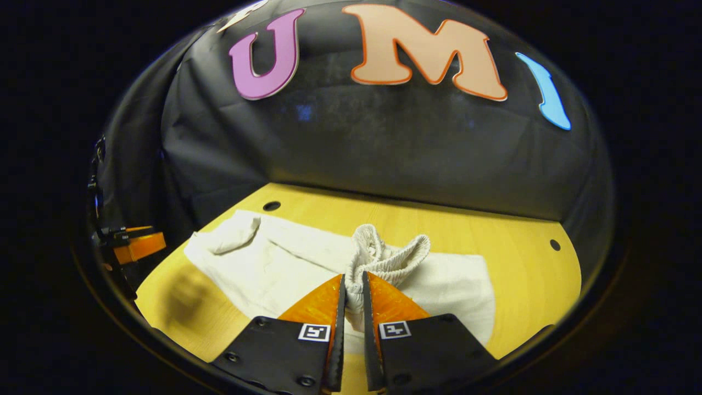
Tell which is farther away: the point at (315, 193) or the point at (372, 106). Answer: The point at (315, 193)
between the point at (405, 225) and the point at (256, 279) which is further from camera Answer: The point at (405, 225)
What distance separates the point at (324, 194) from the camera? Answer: ~519 millimetres
